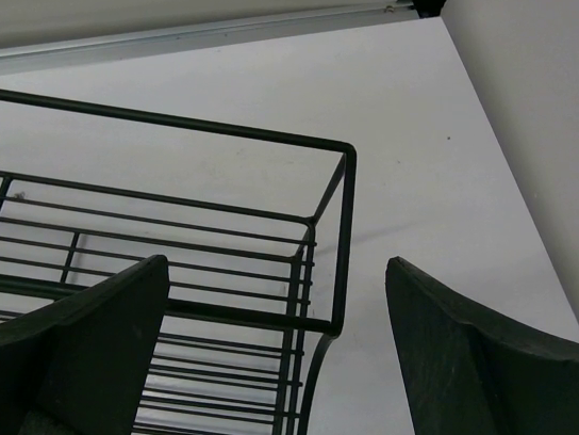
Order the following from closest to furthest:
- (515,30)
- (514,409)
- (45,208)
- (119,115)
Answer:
(514,409) → (119,115) → (45,208) → (515,30)

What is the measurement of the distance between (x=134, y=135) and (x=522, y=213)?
0.433 m

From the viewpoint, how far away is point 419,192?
0.457 meters

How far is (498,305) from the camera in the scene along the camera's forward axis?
1.397 ft

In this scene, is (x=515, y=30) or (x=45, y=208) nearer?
(x=45, y=208)

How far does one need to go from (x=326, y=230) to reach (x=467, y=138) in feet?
0.683

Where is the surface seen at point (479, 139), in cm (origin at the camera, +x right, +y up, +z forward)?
(22.3, 9.2, 48.7)

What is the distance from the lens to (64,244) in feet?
1.311

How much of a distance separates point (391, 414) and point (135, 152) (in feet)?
1.182

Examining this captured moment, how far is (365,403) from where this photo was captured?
38.4cm

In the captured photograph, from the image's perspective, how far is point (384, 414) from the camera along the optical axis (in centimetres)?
38.3

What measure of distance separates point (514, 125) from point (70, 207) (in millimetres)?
494

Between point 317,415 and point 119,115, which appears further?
point 317,415

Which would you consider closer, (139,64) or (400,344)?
(400,344)

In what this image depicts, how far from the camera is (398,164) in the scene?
18.31 inches

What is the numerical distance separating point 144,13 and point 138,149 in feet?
0.557

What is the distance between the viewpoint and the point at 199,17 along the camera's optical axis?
506mm

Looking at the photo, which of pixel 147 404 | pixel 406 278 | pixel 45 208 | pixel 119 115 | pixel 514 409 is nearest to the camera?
pixel 514 409

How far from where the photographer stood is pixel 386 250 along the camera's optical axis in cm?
43.3

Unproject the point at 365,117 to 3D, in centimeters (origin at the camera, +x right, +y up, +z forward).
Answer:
(8.8, 11.5, 48.0)

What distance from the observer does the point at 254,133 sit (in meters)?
0.188

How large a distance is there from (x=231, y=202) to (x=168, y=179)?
6.9 cm

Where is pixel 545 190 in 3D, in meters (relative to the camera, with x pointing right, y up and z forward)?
(0.283, 0.030, 0.456)
